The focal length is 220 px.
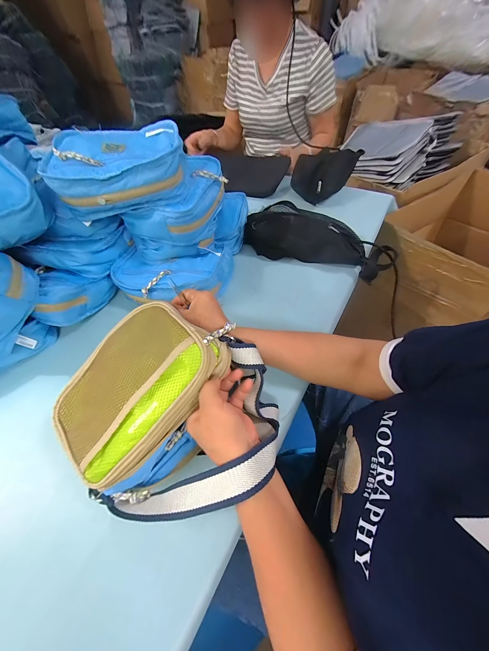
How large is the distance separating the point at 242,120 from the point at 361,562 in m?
1.251

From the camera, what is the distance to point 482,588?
12.9 cm

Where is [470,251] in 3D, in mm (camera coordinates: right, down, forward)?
(963, -315, 957)

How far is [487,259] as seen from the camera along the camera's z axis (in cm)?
92.6

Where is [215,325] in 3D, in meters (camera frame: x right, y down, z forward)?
(-0.040, 0.000, 0.306)

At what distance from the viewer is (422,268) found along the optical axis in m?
0.634

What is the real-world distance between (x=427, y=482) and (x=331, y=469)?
15.9 cm

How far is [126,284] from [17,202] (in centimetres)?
18.5

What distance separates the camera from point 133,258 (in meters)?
0.477

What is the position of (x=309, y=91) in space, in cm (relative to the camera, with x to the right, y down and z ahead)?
(22.5, -80.5, 77.1)

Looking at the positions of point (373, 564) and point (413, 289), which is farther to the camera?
point (413, 289)

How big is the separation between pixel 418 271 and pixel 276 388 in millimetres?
597

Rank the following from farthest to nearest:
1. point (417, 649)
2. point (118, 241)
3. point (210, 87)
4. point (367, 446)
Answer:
point (210, 87)
point (118, 241)
point (367, 446)
point (417, 649)

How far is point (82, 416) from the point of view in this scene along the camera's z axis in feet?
0.877

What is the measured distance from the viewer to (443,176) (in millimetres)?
782

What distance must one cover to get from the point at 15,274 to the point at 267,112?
97.7 cm

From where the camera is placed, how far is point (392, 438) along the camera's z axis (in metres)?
0.220

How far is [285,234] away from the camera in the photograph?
50.3 cm

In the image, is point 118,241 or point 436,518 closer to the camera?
point 436,518

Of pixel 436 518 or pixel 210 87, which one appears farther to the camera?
pixel 210 87

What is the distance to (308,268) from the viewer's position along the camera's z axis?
1.667ft

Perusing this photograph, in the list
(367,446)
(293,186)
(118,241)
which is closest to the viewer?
(367,446)

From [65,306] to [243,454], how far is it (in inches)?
15.61
